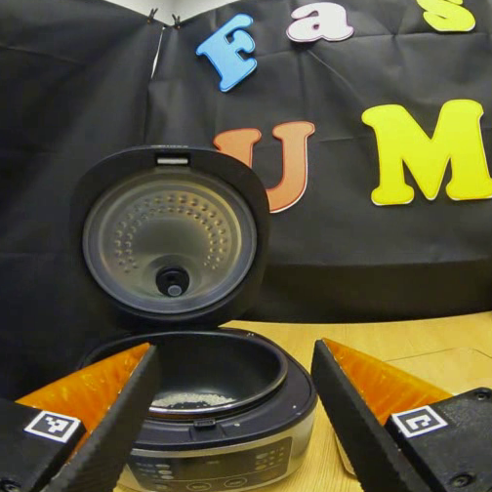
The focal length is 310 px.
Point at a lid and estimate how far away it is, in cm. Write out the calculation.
Pixel: (169, 202)
Endpoints: (80, 240), (267, 232)
Apparent size = √((267 - 80)² + (240 - 232)²) = 187 px
Actual size ≈ 20.2 cm
Distance from the camera = focal length · actual size / apparent size = 310 · 20.2 / 187 = 33.5 cm
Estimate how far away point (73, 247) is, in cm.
29.3
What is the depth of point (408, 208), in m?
0.657
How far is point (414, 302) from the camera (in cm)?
66.2
